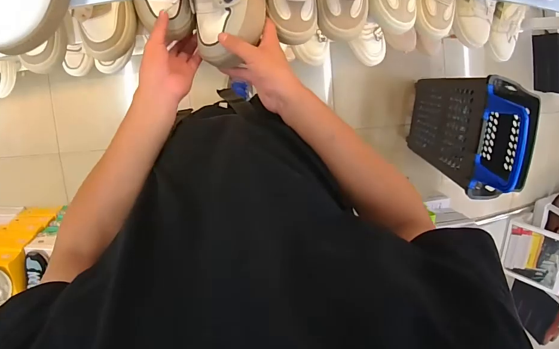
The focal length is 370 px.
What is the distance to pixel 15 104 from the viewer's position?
4.114 feet

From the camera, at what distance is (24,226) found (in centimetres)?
120.7

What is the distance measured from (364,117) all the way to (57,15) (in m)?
1.47

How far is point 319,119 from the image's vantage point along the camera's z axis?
475 millimetres

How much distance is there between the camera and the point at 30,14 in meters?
0.20

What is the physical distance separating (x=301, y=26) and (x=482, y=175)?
0.82 m

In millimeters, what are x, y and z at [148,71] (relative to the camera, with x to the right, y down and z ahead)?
(-177, -142, 472)

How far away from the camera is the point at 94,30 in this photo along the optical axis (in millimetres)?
474

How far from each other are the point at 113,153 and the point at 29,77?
3.893ft

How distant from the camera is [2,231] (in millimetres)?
1142

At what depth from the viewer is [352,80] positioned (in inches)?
59.25

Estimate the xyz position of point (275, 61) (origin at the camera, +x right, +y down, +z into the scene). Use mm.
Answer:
(-2, -151, 485)

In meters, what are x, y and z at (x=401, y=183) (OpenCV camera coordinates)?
(0.154, 0.014, 0.445)

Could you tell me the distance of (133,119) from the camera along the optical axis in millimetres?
449

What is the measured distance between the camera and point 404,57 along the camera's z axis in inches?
61.74

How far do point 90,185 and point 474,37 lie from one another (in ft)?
2.39
